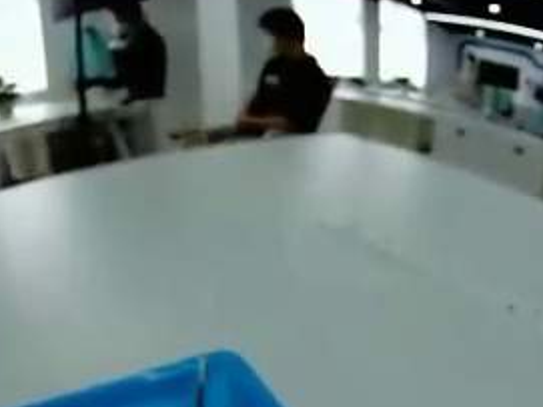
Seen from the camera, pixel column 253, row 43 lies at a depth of 3972mm.
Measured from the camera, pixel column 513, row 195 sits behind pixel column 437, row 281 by 406mm.
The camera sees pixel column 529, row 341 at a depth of 310mm.
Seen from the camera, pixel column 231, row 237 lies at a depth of 453mm.
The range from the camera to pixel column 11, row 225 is 481mm.
